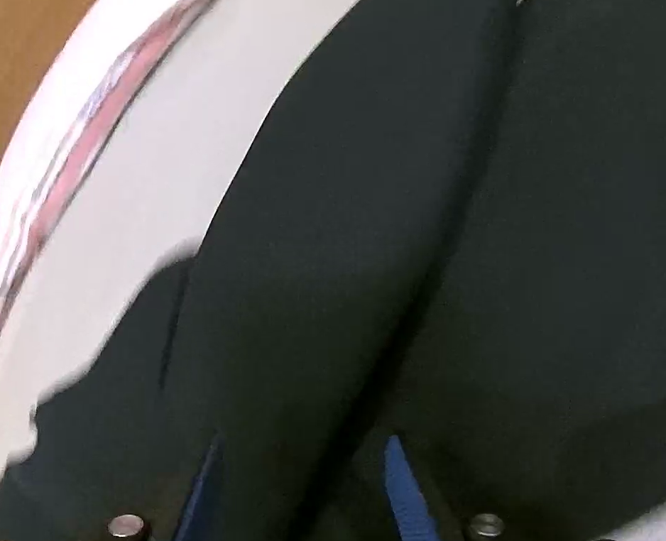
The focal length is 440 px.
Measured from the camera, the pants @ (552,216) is 131 millimeters away.
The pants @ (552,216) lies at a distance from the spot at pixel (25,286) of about 652 millimeters.
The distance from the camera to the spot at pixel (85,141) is 432 millimeters.
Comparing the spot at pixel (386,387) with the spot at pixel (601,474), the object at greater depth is the spot at pixel (386,387).
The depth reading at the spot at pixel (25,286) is 526 millimeters.
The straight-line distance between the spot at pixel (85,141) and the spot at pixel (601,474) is 532 millimeters.
